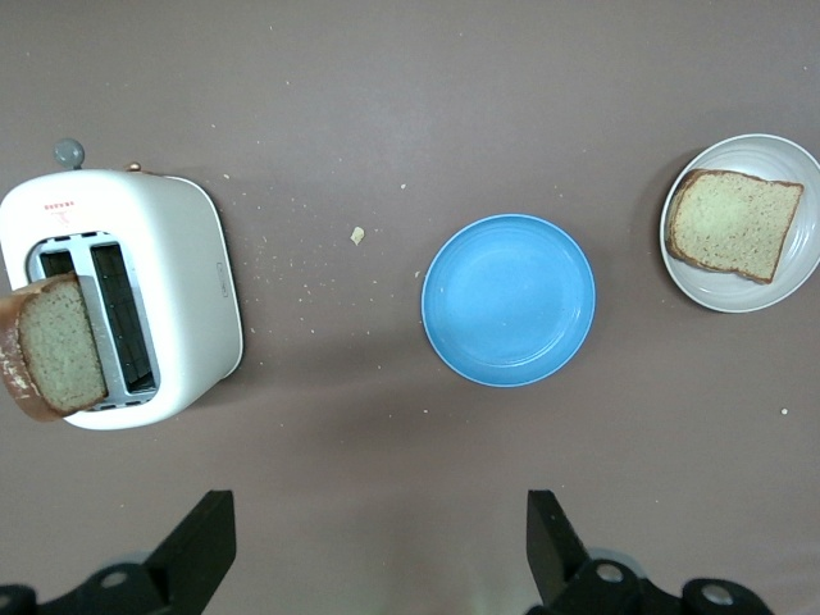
[request] Across and up/down, how far is the bread slice at x=53, y=370 from where the TCP is pointing?
[reply] left by 26.2 cm and up by 0.0 cm
[request] Range to the bread slice at x=53, y=370?
[reply] about 37.1 cm
[request] what's the forward distance to the blue plate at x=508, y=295 from the fingertips along the approach axis
[reply] about 41.9 cm
[request] offset fingertips→the toaster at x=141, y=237, gripper frame, all three axes
[reply] left by 21.3 cm, up by 10.2 cm and forward by 24.8 cm
[request] For the tool to point directly at the blue plate, does it move up or down in the camera picture?
[reply] up
[request] how far left or right do the fingers have to go to be in line with the blue plate
[reply] right by 11.9 cm
